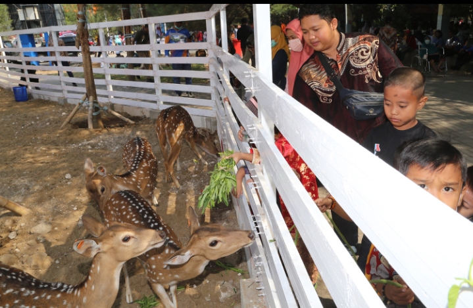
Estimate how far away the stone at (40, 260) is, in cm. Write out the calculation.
Edges: (26, 260), (51, 260)
Actual span ≈ 25.6 cm
Span in the image = 51 - 26 = 25 px
Focal length ≈ 400 px
Depth = focal length * actual span / span in the image = 400 * 25.6 / 25 = 409.6 cm
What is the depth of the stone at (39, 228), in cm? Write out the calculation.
Edges: (30, 229), (51, 229)
Actual span ≈ 24.7 cm
Span in the image = 51 - 30 = 21 px
Depth = focal length * actual span / span in the image = 400 * 24.7 / 21 = 470.5 cm
